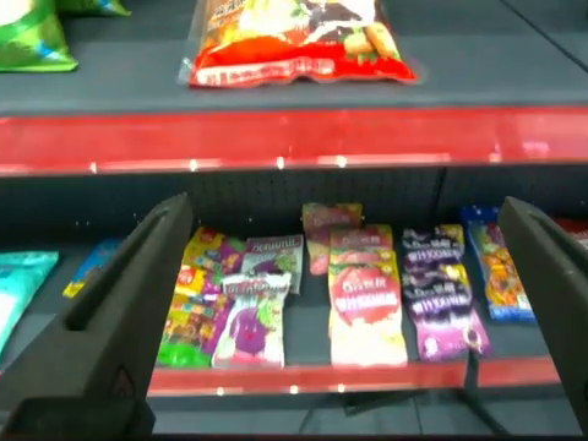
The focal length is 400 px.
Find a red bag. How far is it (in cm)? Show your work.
Pixel: (293, 44)
Edges: (189, 44), (397, 44)
Size in the image = 397 - 189 = 208 px
Physical size ~ 17.1 cm
Depth = focal length * physical size / size in the image = 400 * 17.1 / 208 = 32.9 cm
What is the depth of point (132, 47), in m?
0.384
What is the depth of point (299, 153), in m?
0.302
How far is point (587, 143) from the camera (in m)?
0.307
